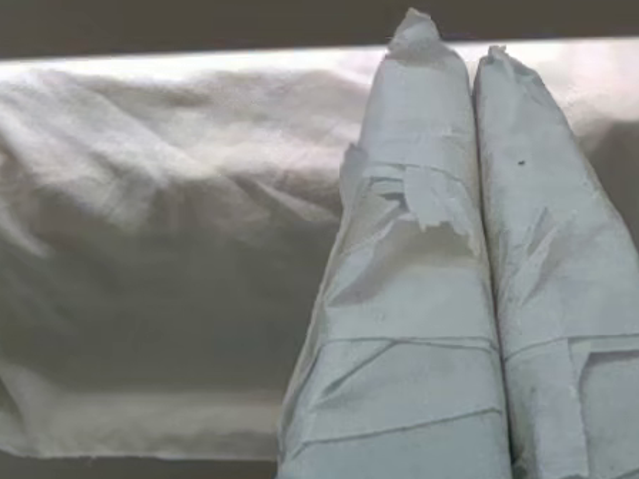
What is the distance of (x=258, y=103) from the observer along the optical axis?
2.534ft

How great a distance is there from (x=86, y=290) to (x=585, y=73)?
0.451 m

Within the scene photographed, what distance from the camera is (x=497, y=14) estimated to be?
46.6 centimetres

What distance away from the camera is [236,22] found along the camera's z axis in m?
0.482

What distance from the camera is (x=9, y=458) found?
33.25 inches

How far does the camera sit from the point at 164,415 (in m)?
0.814

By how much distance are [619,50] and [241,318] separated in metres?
0.386

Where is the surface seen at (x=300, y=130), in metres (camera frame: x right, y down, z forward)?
(-0.014, -0.091, 0.761)

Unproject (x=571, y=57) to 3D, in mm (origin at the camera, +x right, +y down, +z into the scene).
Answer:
(207, -149, 734)

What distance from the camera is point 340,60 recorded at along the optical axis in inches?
30.23

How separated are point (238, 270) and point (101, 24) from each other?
0.321 m

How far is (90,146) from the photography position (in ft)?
2.556

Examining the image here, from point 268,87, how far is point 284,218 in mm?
112

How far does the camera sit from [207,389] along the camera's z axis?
820mm

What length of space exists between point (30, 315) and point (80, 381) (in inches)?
2.80

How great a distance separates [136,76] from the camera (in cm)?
78.8

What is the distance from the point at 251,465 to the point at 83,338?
18.2 cm

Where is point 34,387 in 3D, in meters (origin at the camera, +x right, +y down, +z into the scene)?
(-0.240, 0.123, 0.826)
